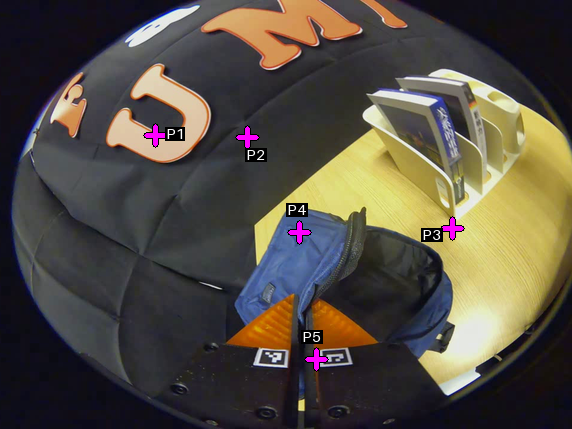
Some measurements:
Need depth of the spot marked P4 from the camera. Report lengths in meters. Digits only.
0.412

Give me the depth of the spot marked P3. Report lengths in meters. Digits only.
0.250

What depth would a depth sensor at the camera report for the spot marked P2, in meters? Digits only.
0.496

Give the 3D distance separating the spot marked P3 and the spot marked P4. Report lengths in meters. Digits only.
0.324

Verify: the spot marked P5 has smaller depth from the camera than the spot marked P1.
Yes

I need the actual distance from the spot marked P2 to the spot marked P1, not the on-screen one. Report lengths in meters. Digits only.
0.279

